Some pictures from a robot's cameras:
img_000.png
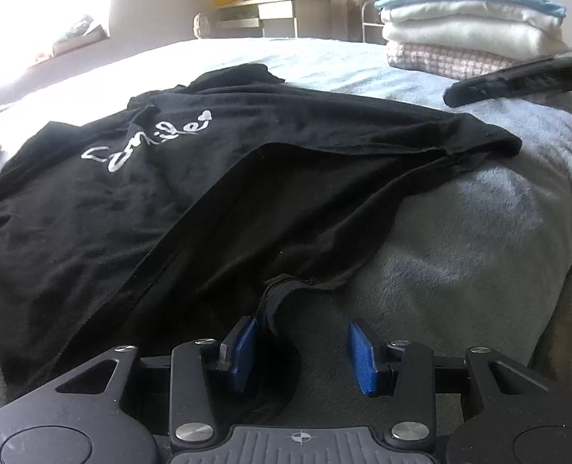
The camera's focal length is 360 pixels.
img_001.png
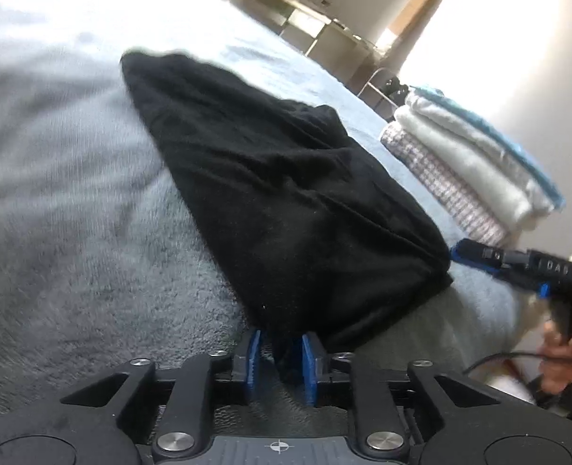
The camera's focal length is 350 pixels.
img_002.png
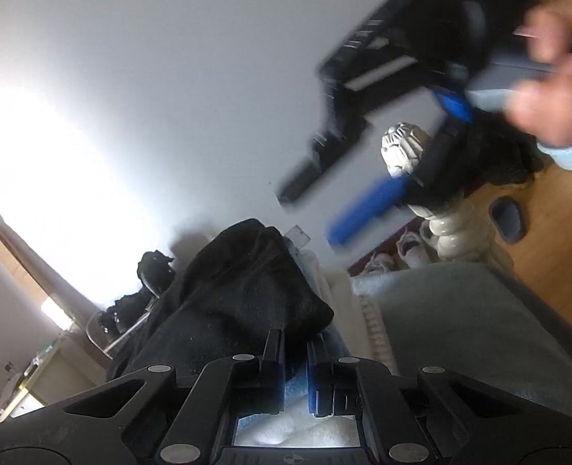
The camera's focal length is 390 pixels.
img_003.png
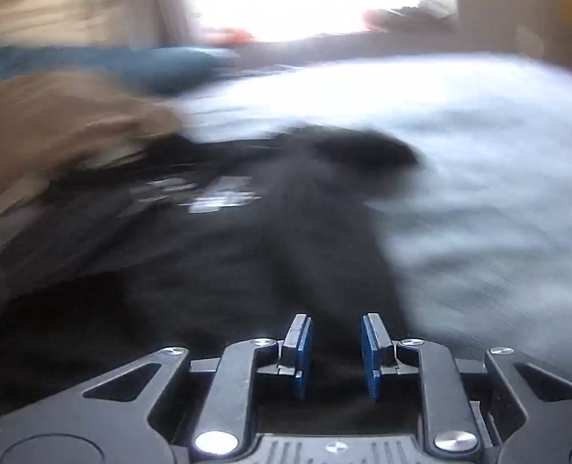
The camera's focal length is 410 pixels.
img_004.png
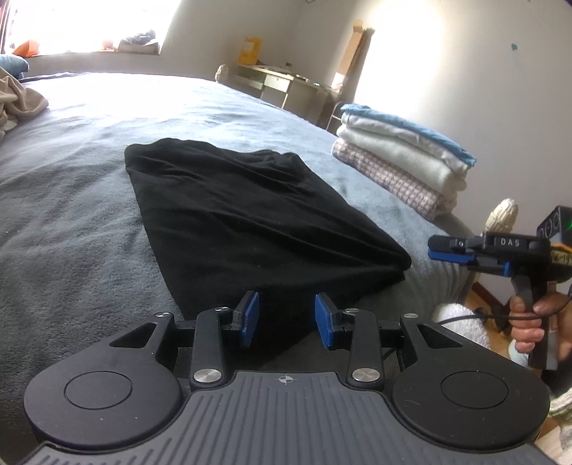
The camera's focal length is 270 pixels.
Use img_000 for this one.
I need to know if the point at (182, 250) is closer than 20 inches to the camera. yes
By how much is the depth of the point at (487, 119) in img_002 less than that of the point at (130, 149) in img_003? 21.2 inches
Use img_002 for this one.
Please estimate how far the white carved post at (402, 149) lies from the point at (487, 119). about 9.8 inches
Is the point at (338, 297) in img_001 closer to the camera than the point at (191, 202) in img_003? yes
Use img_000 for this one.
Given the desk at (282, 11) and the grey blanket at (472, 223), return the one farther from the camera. the desk
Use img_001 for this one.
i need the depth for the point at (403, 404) about 3.3 inches
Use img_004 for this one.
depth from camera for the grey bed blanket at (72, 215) about 7.4 inches
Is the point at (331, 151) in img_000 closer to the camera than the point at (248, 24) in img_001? yes
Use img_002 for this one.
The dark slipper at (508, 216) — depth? about 44.1 inches
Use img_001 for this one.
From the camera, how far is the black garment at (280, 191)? about 8.3 inches
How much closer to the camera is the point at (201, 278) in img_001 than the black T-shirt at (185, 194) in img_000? 3.9 inches
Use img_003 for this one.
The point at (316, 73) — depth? about 49.6 inches
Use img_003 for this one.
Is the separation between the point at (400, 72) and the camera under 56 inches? yes
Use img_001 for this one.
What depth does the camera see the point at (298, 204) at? about 8.3 inches
